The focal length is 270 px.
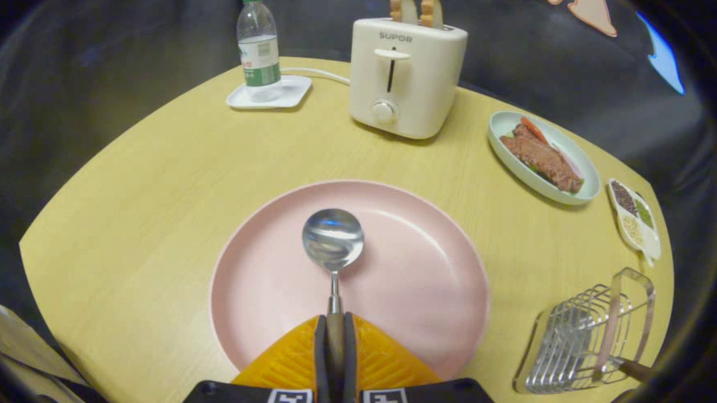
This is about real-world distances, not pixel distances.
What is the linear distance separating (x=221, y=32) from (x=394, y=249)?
37.08 inches

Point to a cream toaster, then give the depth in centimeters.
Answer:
(405, 78), 26.7 centimeters

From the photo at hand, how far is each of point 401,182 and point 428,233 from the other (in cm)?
8.3

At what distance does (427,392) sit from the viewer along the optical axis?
0.059m

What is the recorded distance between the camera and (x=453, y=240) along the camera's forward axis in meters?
0.211

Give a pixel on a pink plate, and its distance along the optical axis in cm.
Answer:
[431,293], 19.1 cm

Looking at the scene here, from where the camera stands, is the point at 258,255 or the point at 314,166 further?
the point at 314,166

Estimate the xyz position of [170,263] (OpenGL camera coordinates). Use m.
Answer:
(-0.179, -0.066, -0.201)

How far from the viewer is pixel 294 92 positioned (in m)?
0.433

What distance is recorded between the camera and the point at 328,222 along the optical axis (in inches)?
7.72

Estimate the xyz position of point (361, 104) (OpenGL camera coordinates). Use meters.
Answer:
(0.005, 0.145, -0.324)

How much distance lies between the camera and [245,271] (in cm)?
18.8

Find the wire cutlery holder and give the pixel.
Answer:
(573, 345)

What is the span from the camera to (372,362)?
0.089 meters

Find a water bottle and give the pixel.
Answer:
[258,41]

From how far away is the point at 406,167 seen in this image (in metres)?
0.304

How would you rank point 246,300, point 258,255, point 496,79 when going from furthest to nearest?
point 496,79 → point 258,255 → point 246,300

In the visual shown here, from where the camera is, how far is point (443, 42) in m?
0.223

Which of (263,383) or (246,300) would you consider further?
(246,300)

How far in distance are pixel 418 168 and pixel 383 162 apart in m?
0.043

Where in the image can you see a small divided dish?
[634, 220]

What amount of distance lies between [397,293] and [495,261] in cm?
10.6

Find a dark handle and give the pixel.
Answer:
[634,370]
